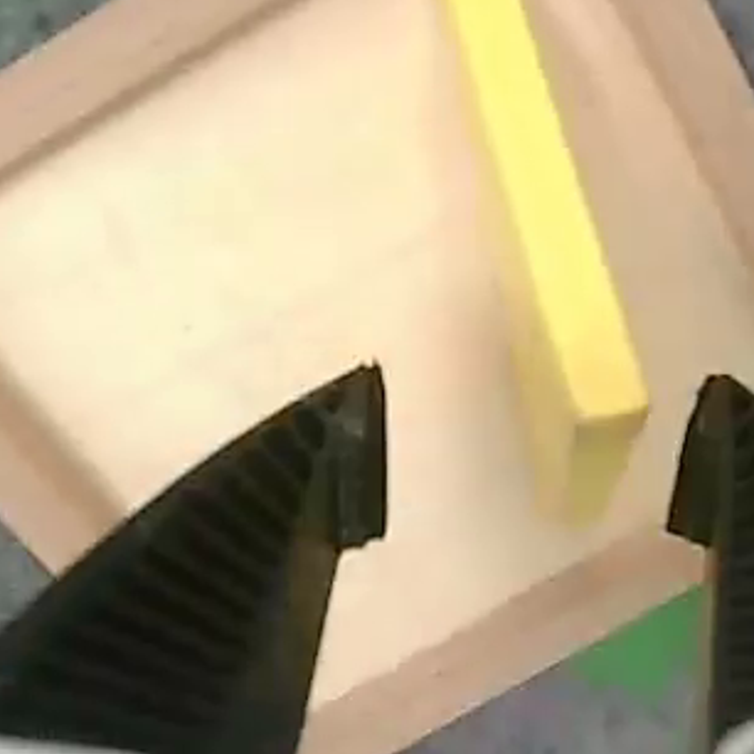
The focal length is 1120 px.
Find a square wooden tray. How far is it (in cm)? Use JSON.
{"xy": [200, 208], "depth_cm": 16.1}
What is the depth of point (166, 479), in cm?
17.3
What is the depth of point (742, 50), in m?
0.170
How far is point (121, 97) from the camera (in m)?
0.152
